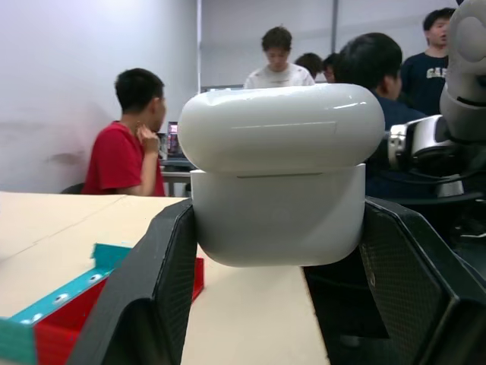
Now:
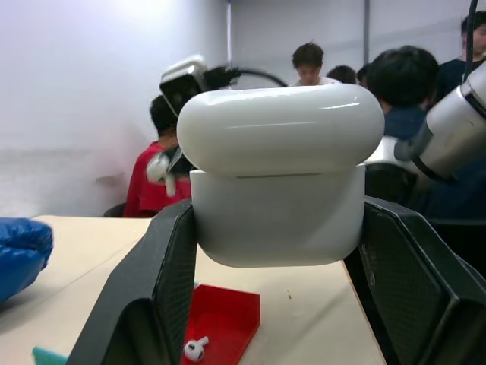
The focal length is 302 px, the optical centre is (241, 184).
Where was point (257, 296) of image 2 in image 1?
[202, 259]
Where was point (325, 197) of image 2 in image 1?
moved
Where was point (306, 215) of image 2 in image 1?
moved
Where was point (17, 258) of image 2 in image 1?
out of view
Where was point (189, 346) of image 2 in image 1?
hidden
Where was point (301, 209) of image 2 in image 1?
moved
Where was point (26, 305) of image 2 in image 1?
out of view
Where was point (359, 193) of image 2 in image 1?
on the gripper
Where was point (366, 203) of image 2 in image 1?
on the gripper
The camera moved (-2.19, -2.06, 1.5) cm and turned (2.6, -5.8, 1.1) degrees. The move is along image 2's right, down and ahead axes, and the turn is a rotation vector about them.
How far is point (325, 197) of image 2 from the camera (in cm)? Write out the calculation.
Same point in image 1: it moved, so can't triangulate
Depth by eye ≈ 8.4 cm
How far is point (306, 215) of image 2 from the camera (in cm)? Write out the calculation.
Same point in image 1: it moved, so can't triangulate
Depth by eye ≈ 8.5 cm
